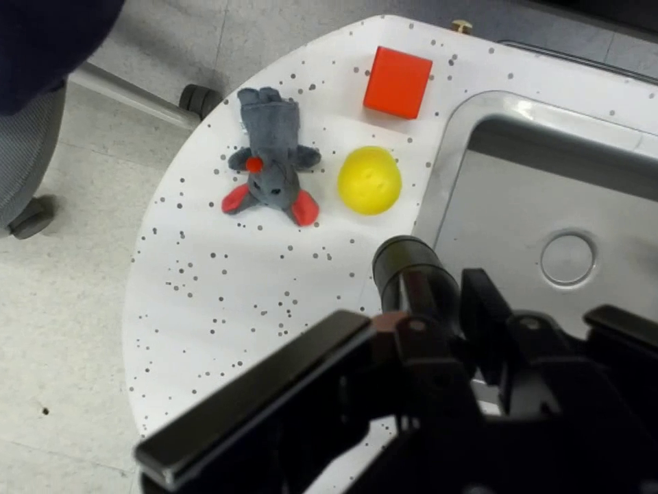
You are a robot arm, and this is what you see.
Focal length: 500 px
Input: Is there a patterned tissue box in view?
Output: No
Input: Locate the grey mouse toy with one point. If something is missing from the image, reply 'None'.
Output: [273, 156]
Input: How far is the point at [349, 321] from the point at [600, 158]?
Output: ~264 mm
